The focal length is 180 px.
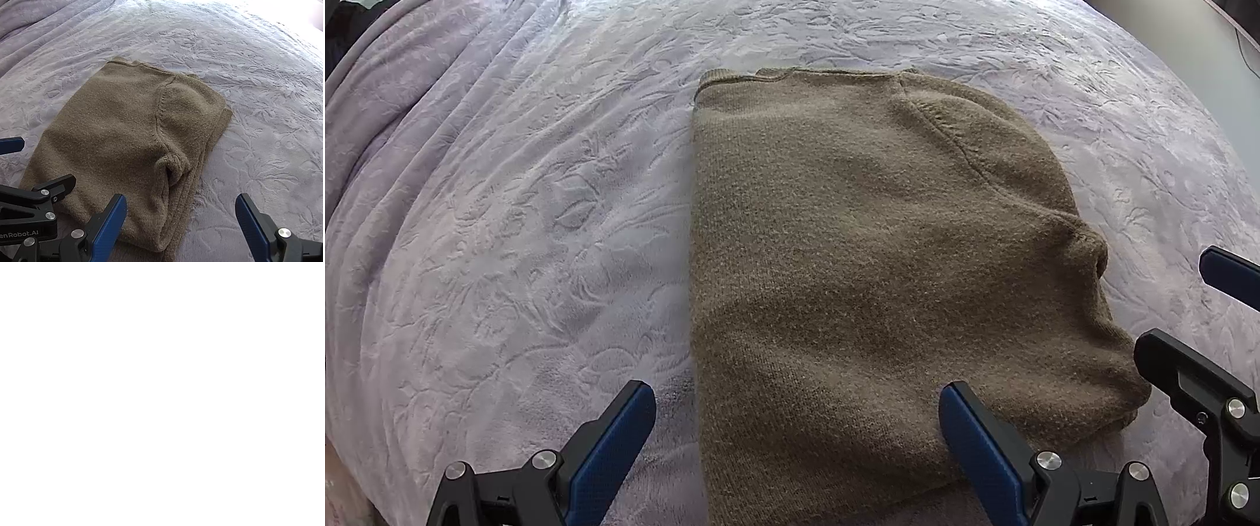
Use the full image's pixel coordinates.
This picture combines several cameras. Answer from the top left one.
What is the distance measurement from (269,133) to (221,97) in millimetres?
96

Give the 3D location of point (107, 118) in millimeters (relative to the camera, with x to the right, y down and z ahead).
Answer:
(-71, -18, 231)

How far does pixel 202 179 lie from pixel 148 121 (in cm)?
9.5

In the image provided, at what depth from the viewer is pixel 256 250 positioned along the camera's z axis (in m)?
0.06

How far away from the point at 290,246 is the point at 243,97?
29.7 cm

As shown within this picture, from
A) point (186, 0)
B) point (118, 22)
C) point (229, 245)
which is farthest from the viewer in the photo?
point (186, 0)

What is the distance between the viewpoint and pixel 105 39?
492mm

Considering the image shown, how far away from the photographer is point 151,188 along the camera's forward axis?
0.542 ft

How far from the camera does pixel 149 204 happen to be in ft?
0.51

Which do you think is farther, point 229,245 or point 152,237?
point 229,245

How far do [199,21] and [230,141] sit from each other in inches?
20.93

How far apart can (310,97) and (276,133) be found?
201mm

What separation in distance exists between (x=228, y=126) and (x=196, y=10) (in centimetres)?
69.6

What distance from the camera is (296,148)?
22.5 cm

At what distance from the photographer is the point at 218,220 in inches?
6.62

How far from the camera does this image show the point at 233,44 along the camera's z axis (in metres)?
0.45

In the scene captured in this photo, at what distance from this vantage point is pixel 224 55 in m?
0.41

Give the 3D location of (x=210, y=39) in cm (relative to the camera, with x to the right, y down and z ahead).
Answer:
(13.4, -27.1, 46.6)

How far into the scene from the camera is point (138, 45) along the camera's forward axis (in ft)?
1.45

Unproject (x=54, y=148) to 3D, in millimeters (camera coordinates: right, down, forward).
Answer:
(-132, 18, 193)

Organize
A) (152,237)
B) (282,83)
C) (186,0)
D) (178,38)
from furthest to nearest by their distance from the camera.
1. (186,0)
2. (178,38)
3. (282,83)
4. (152,237)

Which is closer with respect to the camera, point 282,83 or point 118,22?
point 282,83

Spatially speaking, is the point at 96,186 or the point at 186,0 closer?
the point at 96,186
